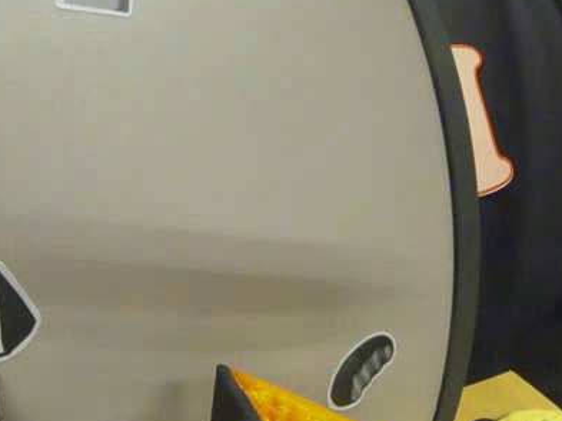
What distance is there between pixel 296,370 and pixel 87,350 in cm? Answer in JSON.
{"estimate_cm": 10.0}
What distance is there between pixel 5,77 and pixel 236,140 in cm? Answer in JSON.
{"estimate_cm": 8.7}
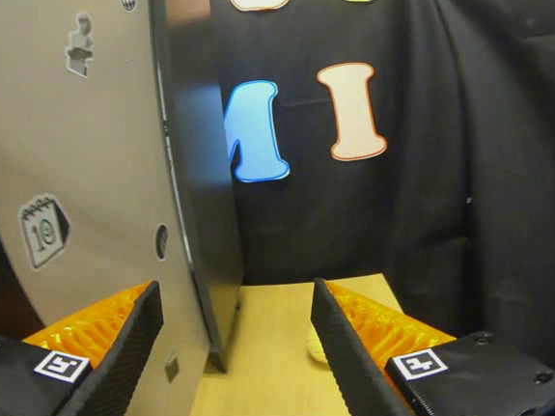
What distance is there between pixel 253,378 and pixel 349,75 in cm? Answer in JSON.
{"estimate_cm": 88.1}
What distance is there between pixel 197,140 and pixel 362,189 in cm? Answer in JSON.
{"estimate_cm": 59.4}
